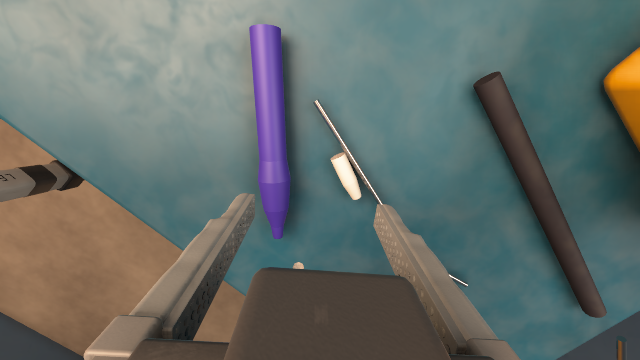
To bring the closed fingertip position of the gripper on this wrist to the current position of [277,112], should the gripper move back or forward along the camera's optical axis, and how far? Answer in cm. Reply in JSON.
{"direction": "forward", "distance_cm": 4.9}

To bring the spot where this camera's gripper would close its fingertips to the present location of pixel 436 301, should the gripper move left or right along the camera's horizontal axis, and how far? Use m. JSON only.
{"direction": "right", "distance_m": 0.044}

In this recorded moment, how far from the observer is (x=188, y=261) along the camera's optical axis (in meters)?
0.09

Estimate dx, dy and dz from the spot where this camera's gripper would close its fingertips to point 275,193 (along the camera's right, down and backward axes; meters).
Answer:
(-0.039, -0.008, -0.066)

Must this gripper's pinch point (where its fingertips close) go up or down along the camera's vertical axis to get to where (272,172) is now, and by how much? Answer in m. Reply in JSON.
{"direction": "up", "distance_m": 0.027}

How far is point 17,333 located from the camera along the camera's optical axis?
1211mm

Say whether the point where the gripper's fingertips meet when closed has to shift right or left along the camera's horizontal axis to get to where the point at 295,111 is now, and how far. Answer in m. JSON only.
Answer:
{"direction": "left", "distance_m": 0.021}

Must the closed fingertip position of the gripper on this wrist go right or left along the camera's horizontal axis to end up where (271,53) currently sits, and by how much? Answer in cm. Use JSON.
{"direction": "left", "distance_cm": 3.7}

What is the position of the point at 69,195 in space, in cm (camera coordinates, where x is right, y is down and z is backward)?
(-105.5, 6.5, -104.3)

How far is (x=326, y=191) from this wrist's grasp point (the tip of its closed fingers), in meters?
0.10

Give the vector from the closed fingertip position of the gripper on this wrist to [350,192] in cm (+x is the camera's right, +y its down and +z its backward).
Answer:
(3.4, -0.8, -8.6)

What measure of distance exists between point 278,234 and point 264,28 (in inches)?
7.31

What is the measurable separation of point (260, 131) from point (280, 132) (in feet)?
0.06

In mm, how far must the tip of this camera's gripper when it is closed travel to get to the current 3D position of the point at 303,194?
101

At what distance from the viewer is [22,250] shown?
1.12m

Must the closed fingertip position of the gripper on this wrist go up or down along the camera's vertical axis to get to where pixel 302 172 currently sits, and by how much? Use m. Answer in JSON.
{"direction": "up", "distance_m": 0.028}

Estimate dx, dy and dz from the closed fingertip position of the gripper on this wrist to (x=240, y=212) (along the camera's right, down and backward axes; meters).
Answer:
(-0.041, -0.003, 0.031)

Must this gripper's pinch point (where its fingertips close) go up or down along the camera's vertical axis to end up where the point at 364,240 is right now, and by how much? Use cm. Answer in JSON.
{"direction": "down", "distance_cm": 4.9}

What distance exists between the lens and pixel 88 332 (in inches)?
50.12
